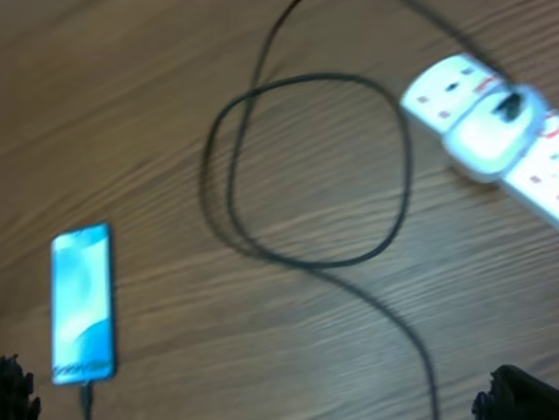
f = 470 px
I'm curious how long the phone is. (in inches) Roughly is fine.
6 inches
